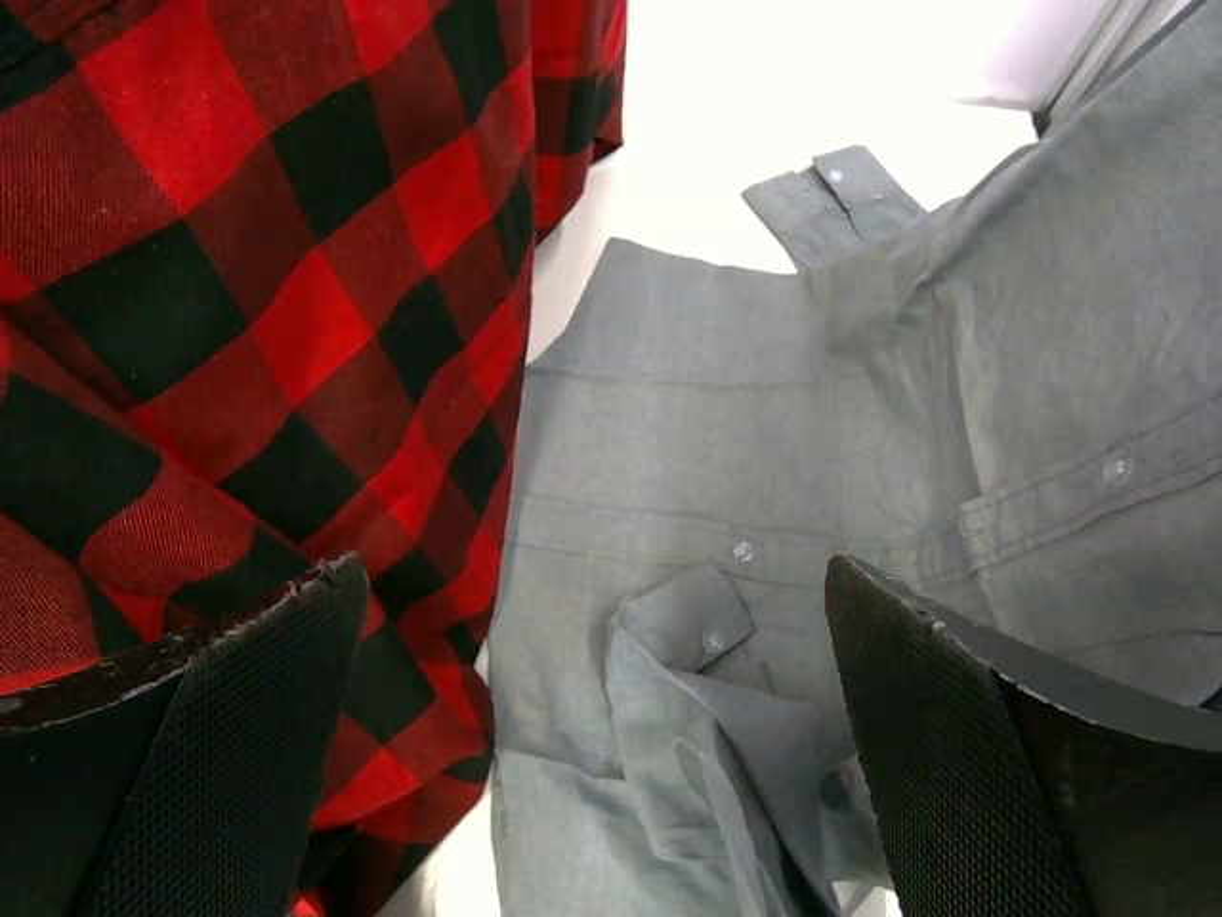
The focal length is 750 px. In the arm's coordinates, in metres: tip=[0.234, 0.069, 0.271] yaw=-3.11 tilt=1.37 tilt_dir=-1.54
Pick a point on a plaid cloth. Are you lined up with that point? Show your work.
Plaid cloth: at (273, 205)
Going straight down, the gripper lands at: (579, 747)
Offset right in the picture ≈ -0.095 m
Offset up in the picture ≈ 0.119 m
Picture right, in the arm's axes = (cos(yaw), sin(yaw)) = (cos(-3.11), sin(-3.11)) = (-1.000, -0.032)
Picture up, in the arm's axes = (-sin(yaw), cos(yaw)) = (0.032, -1.000)
Move = offset right × picture right + offset up × picture up = -0.095 × (-1.000, -0.032) + 0.119 × (0.032, -1.000) = (0.099, -0.116) m
Goal = tip + move = (0.234, 0.069) + (0.099, -0.116) = (0.333, -0.047) m
Length of the move = √(0.099² + (-0.116)²) = 0.153 m
Lined up (within 0.02 m)? 0.153 ≥ 0.02, so no
